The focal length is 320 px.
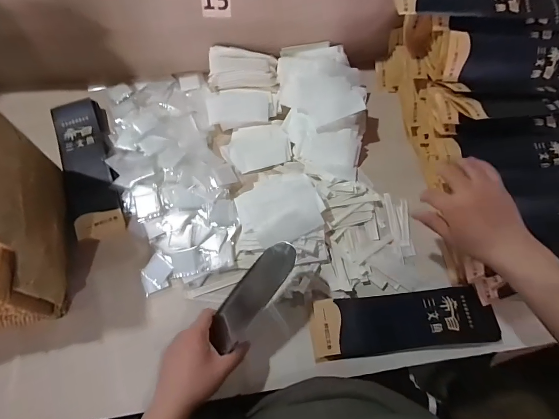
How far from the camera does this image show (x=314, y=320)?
0.488 meters

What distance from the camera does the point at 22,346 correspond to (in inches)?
19.51

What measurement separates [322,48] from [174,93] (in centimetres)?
30.6

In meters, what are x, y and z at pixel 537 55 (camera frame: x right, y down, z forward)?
(0.439, -0.262, 0.545)

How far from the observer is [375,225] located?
0.570m

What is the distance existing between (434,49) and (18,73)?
29.44 inches

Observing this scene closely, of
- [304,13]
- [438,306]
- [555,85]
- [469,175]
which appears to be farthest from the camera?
[304,13]

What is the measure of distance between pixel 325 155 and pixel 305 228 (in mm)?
153

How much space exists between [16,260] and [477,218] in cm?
56.6

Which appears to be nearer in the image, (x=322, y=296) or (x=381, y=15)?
(x=322, y=296)

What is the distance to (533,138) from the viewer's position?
0.518 meters

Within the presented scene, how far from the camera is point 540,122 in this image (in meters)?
0.532

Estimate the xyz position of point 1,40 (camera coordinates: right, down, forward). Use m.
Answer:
(-0.480, -0.293, 0.553)

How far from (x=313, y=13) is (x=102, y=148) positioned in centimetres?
50.8

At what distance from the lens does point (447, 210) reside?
40.1cm

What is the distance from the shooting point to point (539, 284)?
0.331 metres

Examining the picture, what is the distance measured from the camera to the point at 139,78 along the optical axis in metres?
0.670

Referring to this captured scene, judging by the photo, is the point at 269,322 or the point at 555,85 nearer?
the point at 269,322

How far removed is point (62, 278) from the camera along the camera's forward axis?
486 mm

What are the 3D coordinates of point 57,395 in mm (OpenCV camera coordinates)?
(-329, 276, 475)

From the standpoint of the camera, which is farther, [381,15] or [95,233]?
[381,15]

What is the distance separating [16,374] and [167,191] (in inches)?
13.86

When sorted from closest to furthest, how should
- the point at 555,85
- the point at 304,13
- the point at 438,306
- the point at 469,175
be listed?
1. the point at 469,175
2. the point at 438,306
3. the point at 555,85
4. the point at 304,13
